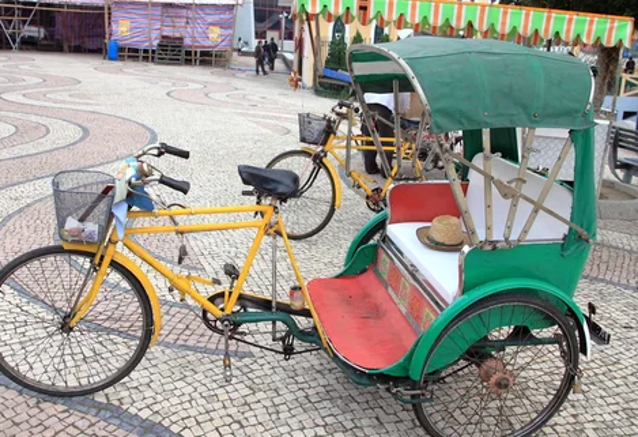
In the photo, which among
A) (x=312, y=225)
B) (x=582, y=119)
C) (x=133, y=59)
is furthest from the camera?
(x=133, y=59)

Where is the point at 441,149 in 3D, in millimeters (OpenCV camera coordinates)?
(541, -307, 2625)

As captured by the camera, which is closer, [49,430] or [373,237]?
[49,430]

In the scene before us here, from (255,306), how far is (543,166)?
12.9 ft

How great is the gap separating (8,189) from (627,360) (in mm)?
5826

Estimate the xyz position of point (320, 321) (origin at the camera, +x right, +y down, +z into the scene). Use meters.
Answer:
(0.01, 0.53, 3.09)

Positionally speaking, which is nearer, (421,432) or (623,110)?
(421,432)

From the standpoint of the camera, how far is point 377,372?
2.76 m

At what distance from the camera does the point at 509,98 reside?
2512 millimetres

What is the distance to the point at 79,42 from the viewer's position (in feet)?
93.5

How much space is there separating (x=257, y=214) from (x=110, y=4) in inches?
952

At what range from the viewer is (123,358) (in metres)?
3.24

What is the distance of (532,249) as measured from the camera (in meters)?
2.82

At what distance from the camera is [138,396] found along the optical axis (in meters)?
3.05

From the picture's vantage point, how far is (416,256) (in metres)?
3.18

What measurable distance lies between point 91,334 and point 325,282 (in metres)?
1.36

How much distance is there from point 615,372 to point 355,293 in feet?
5.39

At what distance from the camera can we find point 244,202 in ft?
20.6

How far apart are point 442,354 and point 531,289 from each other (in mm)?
498

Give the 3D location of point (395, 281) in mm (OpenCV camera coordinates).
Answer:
(430, 352, 3370)

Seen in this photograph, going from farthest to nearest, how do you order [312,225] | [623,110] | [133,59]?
[133,59] > [623,110] > [312,225]

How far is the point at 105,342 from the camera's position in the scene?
336 centimetres

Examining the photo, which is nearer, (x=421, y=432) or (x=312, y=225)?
(x=421, y=432)
